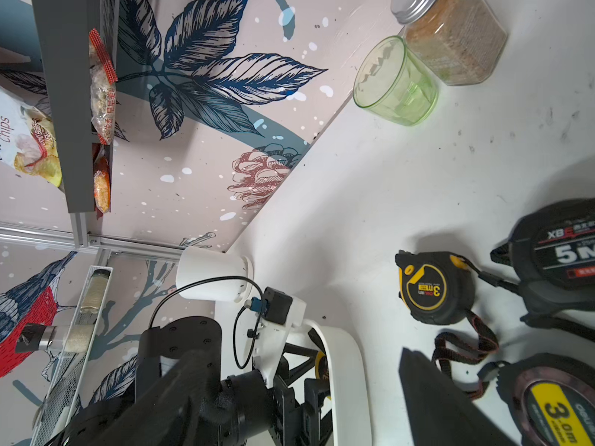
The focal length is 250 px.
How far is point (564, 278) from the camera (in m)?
0.154
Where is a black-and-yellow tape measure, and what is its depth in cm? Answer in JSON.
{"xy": [437, 293], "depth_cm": 22.3}
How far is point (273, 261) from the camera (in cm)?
57.1
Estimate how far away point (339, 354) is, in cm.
28.5
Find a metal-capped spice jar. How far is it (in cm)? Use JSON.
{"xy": [454, 34], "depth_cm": 21.7}
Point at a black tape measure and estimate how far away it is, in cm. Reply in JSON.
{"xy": [566, 403], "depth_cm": 14.7}
